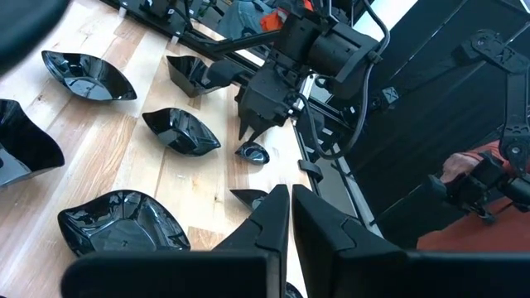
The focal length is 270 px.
How much does the glossy black teardrop plate at pixel (185, 135) measure along its longest side? Use m. Return JSON. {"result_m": 0.085}
